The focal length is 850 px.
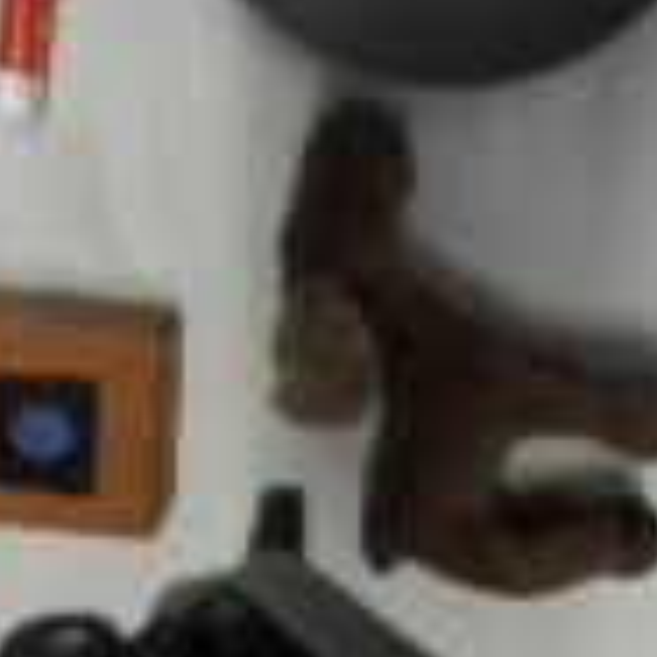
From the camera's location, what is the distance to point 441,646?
400 millimetres

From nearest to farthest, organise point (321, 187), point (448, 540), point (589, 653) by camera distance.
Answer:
point (321, 187), point (448, 540), point (589, 653)

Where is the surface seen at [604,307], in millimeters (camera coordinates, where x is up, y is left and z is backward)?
(8, -114, -351)

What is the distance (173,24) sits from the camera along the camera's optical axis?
328 mm

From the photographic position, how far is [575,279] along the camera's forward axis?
1.141 feet

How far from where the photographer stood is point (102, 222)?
35.0cm

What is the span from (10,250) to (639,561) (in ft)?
0.95

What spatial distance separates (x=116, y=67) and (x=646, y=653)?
1.152 ft

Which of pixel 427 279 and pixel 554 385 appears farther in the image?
pixel 427 279

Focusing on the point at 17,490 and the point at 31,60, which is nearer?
the point at 31,60

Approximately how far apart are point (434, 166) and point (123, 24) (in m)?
0.13

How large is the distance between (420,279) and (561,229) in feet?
0.20

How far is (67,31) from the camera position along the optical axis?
330mm

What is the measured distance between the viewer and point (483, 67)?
10.95 inches

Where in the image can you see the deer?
(441,399)

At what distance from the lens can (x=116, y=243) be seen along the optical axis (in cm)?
35.2

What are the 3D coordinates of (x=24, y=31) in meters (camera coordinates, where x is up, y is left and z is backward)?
(0.105, 0.107, -0.316)

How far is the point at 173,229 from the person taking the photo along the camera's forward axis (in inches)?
13.76
